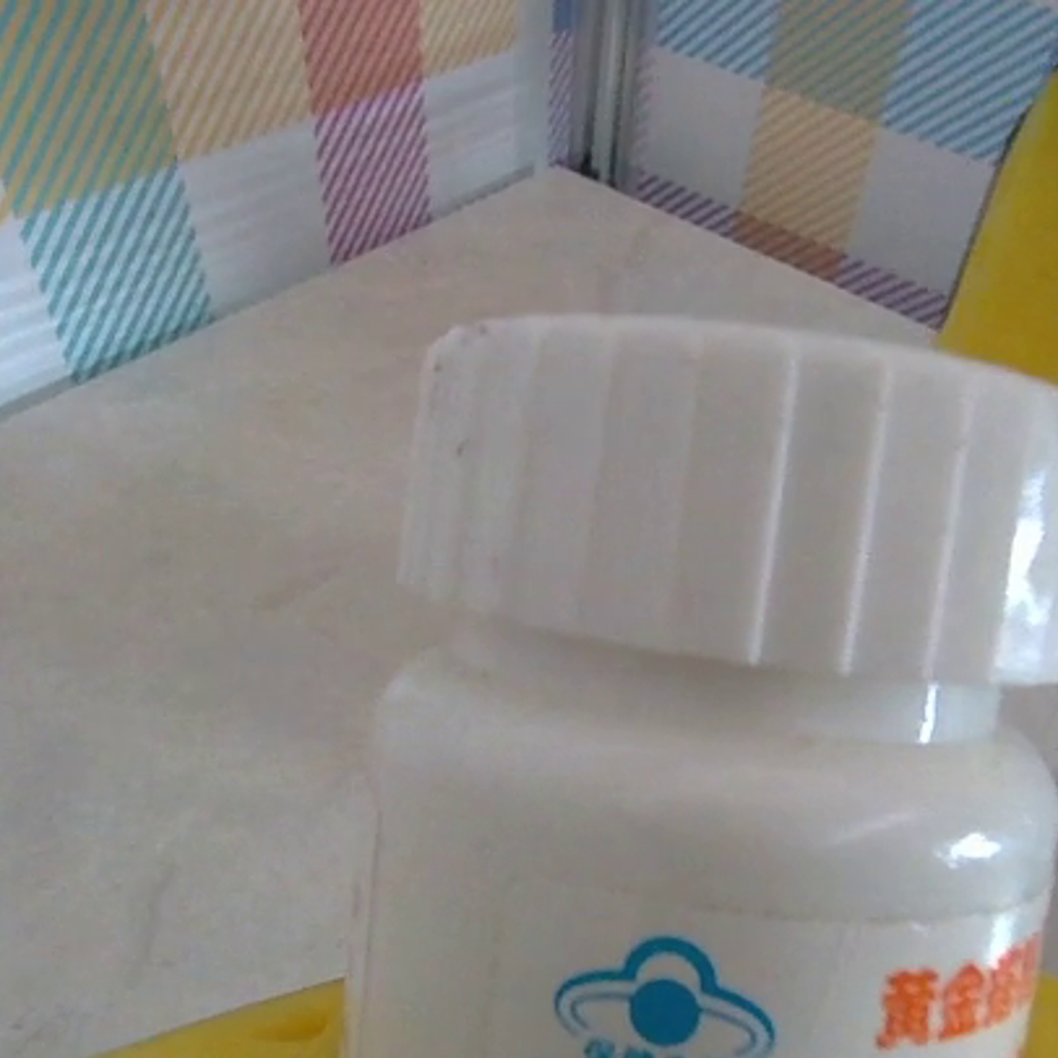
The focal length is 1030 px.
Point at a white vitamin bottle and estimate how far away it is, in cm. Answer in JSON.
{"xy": [689, 863], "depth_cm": 5.0}
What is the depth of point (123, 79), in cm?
46.6
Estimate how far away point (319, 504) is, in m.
0.465
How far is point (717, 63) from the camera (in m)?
0.694
